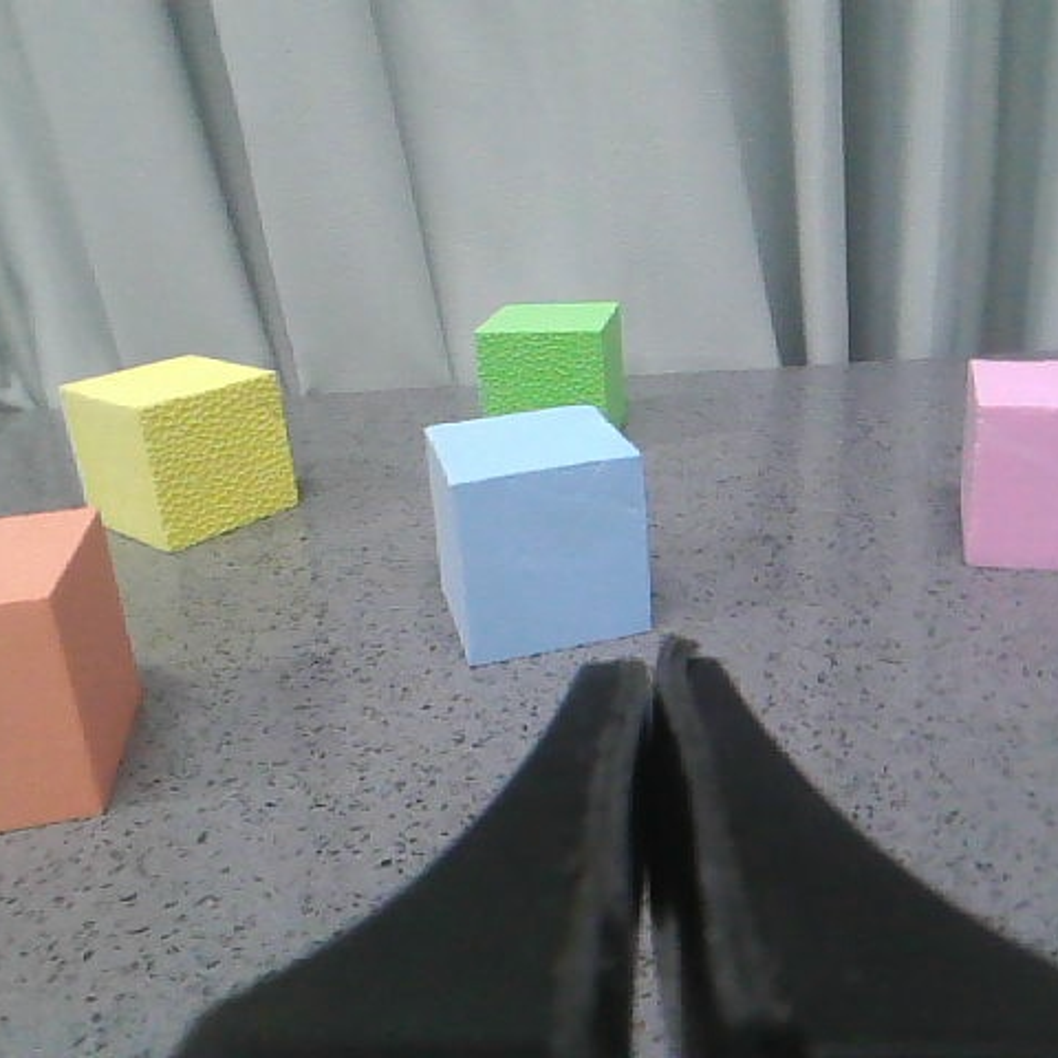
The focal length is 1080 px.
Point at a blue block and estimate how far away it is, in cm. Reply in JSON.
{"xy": [536, 490], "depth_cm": 32.1}
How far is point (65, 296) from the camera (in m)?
0.619
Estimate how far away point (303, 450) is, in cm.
53.8
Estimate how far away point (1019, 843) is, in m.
0.250
